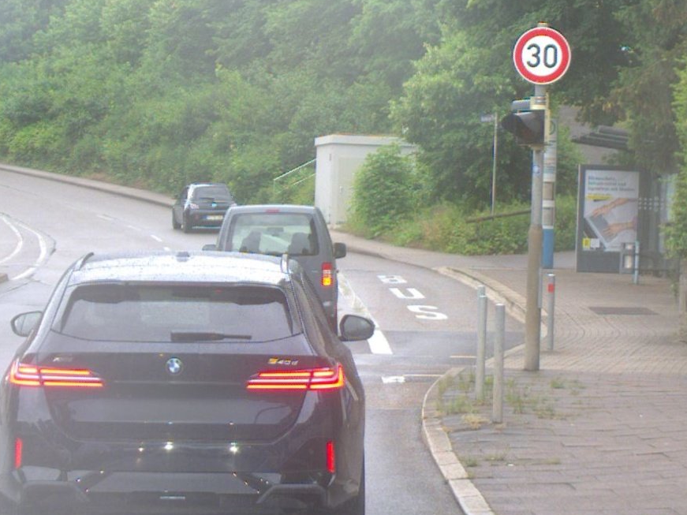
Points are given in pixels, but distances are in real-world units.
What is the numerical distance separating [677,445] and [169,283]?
7099 millimetres

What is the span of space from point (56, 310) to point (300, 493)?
1.42 m

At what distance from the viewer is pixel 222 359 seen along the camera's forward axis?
12516mm

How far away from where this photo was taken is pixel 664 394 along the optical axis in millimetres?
23638

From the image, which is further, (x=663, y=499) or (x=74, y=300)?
(x=663, y=499)

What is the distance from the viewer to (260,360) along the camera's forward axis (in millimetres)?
12582

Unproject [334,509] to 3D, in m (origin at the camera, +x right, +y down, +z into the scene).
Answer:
(-0.04, 1.16, 12.58)

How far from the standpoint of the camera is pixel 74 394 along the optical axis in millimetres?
12527

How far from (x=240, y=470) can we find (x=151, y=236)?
1.16 m

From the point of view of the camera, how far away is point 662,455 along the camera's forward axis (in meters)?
18.2

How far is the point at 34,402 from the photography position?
12520 millimetres

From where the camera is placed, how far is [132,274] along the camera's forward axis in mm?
12635

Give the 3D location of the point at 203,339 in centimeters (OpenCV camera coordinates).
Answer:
(-65, 38, 1260)

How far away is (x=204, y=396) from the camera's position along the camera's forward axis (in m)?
12.6

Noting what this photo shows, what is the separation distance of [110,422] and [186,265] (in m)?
0.81

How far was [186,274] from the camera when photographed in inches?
494

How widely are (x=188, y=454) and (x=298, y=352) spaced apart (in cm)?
70

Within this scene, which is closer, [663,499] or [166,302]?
[166,302]

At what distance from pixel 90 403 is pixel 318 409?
1.06 m

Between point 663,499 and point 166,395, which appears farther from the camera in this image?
point 663,499

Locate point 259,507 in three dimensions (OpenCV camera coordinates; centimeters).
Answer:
(-39, 115, 1253)
